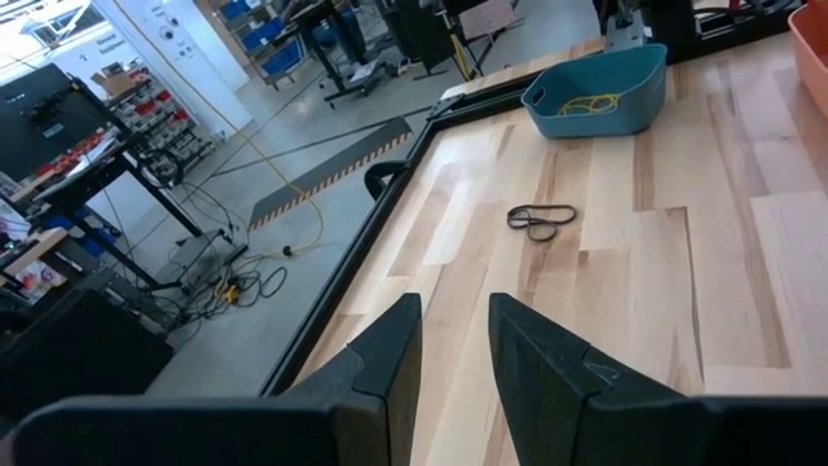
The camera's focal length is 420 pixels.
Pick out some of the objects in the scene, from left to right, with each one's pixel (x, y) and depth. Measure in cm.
- black monitor: [40, 121], 237.6 cm
- black standing desk: [66, 197], 245.8 cm
- cardboard box: [117, 84], 482.6 cm
- blue storage bin: [252, 40], 580.4 cm
- blue storage bin: [269, 30], 590.6 cm
- blue storage bin: [285, 58], 611.4 cm
- black floor mat: [396, 131], 330.8 cm
- black scissors: [520, 216], 45.9 cm
- yellow cord: [608, 101], 53.7 cm
- blue storage bin: [634, 78], 51.5 cm

